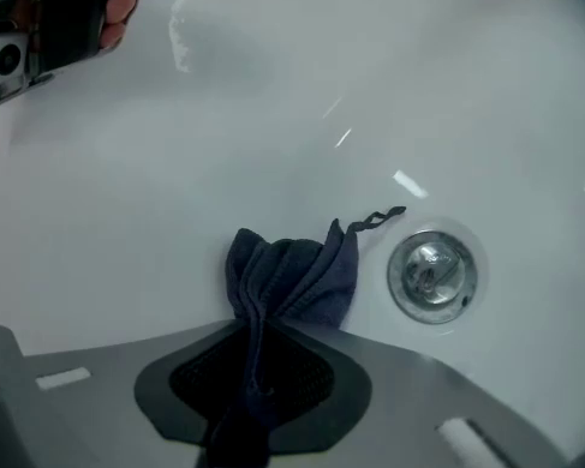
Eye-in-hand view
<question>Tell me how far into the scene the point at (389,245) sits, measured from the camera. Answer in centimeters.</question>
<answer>Approx. 13.5 cm</answer>
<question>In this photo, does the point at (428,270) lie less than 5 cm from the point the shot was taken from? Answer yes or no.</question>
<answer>No</answer>
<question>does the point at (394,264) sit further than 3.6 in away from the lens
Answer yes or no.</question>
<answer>Yes</answer>
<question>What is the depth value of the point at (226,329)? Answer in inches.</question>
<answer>Approx. 3.3 in</answer>
